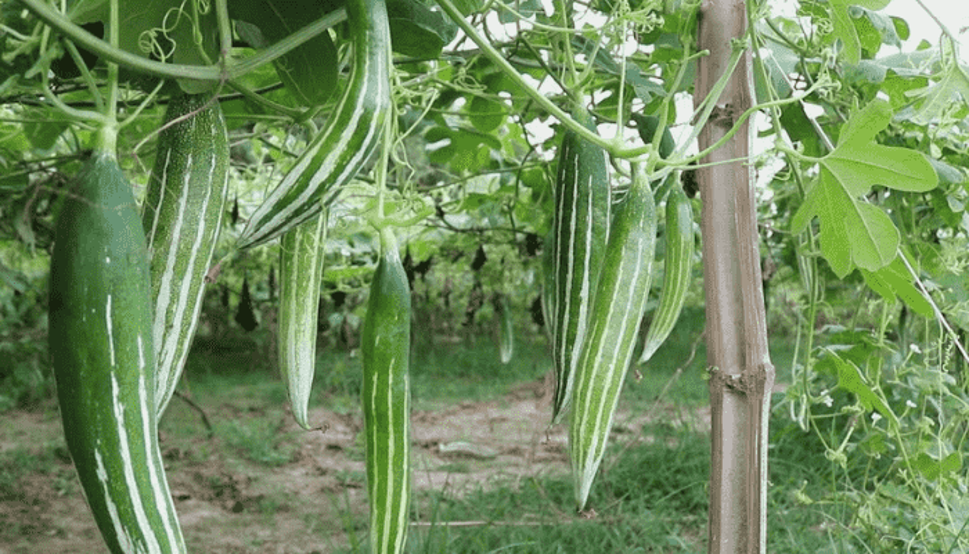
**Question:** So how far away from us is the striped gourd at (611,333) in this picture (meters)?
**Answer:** 1.1

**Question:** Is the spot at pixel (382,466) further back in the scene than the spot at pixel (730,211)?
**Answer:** No.

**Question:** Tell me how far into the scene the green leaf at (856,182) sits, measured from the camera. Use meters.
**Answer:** 1.3

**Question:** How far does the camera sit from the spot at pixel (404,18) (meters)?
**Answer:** 1.3

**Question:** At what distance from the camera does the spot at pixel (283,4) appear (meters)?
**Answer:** 1.2

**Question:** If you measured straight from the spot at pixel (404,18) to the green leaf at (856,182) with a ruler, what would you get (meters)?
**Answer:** 0.4

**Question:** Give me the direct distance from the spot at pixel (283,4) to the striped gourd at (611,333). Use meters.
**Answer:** 0.4

